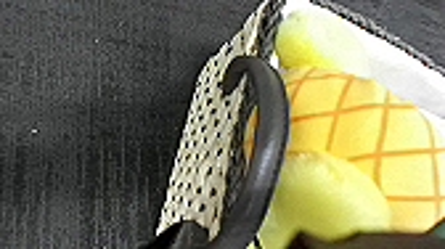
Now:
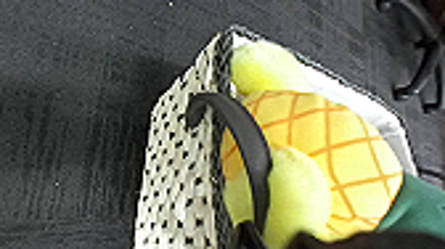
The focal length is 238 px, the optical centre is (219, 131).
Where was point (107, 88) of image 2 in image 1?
[99, 110]
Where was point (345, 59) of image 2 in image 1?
[417, 13]
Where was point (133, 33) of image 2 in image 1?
[125, 30]
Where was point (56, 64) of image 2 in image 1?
[28, 90]
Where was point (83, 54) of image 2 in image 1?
[61, 70]
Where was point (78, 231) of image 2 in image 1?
out of view
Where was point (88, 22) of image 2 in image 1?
[63, 27]
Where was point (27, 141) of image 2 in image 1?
[1, 200]
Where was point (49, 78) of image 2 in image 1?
[19, 110]
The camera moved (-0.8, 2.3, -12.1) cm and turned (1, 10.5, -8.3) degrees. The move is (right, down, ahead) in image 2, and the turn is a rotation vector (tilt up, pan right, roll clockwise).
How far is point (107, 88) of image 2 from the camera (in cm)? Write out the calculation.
In image 1: (99, 110)
Lens distortion: small
Corrected for the turn = (99, 110) rotated by (-1, -10.5, 8.3) degrees = (43, 89)
Shift in x = 43 − 107 = -64 px
Pixels from centre = 43 − 219 = -176 px
Depth = (focal length × move right − pixels from centre × move ahead) ÷ shift = (238 × (-0.8) − (-176) × (-12.1)) ÷ (-64) = (-190.4 − 2129.6) ÷ (-64) = -2320 ÷ (-64) = 36.2 cm
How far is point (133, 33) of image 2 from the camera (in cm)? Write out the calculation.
In image 1: (125, 30)
Lens distortion: small
Corrected for the turn = (125, 30) rotated by (-1, -10.5, 8.3) degrees = (89, 9)
Shift in x = 89 − 133 = -44 px
Pixels from centre = 89 − 219 = -130 px
Depth = (focal length × move right − pixels from centre × move ahead) ÷ shift = (238 × (-0.8) − (-130) × (-12.1)) ÷ (-44) = (-190.4 − 1573) ÷ (-44) = -1763.4 ÷ (-44) = 40.1 cm
